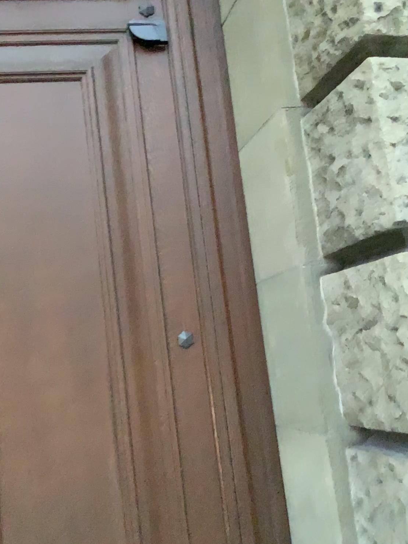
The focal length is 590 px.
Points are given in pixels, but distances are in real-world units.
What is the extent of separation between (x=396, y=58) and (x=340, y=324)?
2.42 feet

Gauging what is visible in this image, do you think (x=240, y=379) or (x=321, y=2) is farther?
(x=240, y=379)

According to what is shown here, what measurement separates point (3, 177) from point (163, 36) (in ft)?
2.66

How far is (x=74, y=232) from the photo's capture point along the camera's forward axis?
2092 millimetres

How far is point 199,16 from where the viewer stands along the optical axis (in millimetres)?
2289

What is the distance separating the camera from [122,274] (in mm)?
2087

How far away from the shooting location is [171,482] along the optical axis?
2.02 m

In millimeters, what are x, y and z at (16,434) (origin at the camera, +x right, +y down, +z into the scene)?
(-623, 543, 1940)

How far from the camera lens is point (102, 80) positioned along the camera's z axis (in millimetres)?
2205

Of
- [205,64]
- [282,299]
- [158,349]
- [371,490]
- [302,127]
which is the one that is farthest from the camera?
[205,64]

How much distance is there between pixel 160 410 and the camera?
2056 millimetres

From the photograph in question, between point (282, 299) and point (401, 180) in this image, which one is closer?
point (401, 180)

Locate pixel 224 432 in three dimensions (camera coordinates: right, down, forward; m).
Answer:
(0.07, 0.56, 2.06)

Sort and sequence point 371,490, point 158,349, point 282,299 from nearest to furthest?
point 371,490 → point 282,299 → point 158,349

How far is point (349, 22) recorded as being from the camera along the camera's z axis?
63.6 inches

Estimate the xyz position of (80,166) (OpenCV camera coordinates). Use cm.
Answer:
(-45, -38, 214)

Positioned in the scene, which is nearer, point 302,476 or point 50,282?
point 302,476

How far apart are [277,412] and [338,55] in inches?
46.3

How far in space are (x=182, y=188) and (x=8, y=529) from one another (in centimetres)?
131

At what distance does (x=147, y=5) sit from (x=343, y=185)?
118 centimetres

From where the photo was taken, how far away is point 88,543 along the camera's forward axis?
1.93 m

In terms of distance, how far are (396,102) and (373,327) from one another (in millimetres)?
585

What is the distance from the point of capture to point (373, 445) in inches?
64.9
